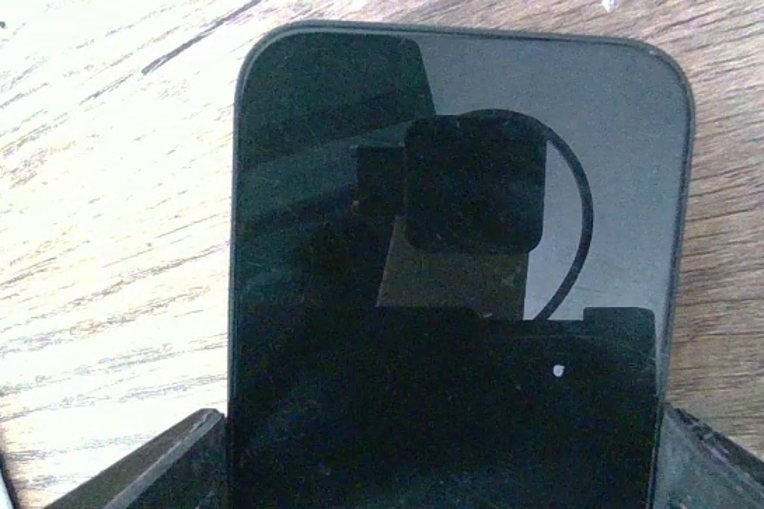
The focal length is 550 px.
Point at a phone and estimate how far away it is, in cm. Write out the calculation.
Location: (457, 199)
Endpoints: (231, 300), (671, 311)
Size in pixels = sqrt((671 - 231)**2 + (311 - 300)**2) = 440 px
Physical size ~ 7.0 cm
Depth = focal length * physical size / size in pixels = 550 * 7.0 / 440 = 8.8 cm
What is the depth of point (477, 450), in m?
0.09
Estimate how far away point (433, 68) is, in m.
0.08
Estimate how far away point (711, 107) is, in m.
0.10
